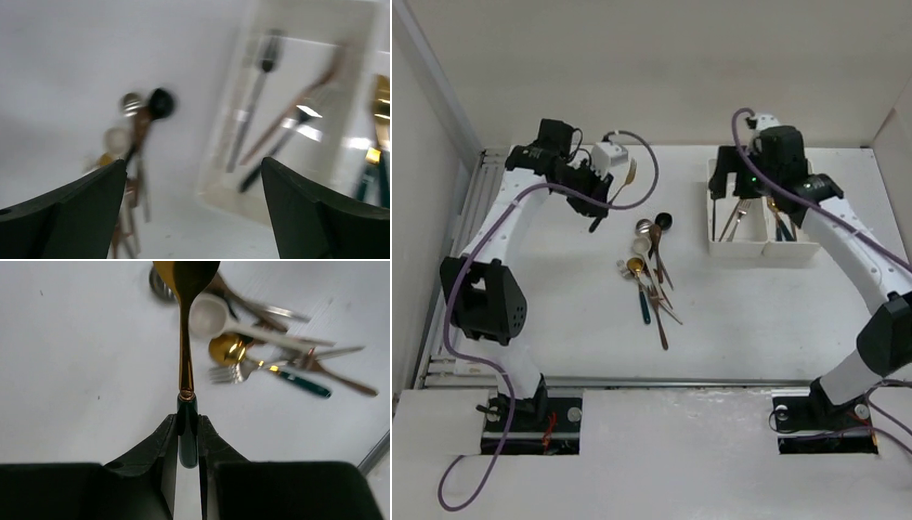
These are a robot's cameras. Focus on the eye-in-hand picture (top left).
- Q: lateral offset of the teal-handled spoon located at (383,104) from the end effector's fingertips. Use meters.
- 0.241 meters right
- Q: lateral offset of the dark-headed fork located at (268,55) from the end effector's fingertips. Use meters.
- 0.101 meters right
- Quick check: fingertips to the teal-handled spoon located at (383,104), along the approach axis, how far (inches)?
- 6.0 inches
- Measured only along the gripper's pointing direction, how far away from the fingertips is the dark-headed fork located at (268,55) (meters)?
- 0.237 meters
